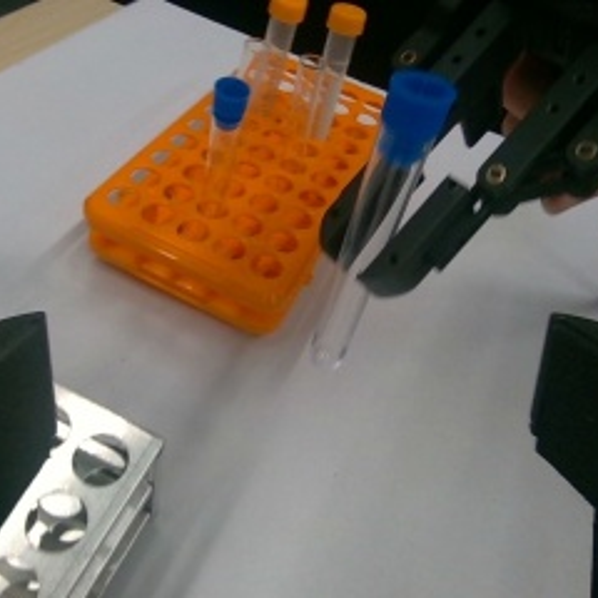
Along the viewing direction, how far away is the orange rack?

296 millimeters

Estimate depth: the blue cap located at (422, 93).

134 millimeters

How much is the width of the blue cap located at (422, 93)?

14 millimeters

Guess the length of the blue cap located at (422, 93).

23 millimeters

